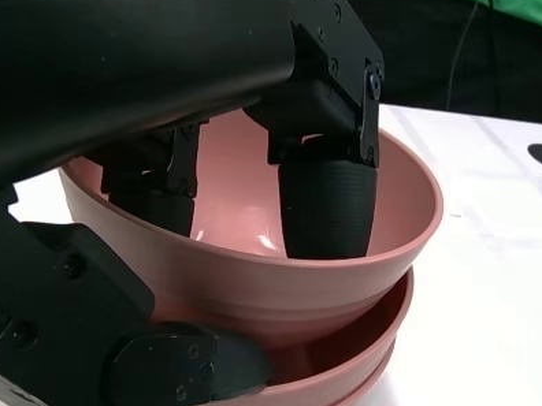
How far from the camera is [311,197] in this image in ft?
0.420

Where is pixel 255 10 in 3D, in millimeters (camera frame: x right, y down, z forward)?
(-2, -29, 83)

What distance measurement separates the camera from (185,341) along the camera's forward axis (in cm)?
10.3

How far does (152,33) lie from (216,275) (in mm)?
61

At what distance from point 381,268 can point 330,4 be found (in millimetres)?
61

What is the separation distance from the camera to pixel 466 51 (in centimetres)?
80.2

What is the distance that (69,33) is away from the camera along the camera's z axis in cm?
6.2

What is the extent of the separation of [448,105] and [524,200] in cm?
46.1

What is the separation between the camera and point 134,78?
0.224 feet

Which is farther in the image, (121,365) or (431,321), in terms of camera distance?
(431,321)

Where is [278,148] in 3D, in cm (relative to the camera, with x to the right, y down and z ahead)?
(0.2, -1.3, 13.2)

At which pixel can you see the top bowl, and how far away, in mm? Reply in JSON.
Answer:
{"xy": [400, 198], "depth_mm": 191}

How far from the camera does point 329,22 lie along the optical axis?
4.60 inches

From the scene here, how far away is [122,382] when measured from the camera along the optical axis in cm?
9.0

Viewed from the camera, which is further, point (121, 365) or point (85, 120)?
point (121, 365)

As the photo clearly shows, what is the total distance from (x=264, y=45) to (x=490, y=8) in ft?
2.644

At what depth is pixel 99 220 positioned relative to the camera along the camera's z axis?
12.8 cm
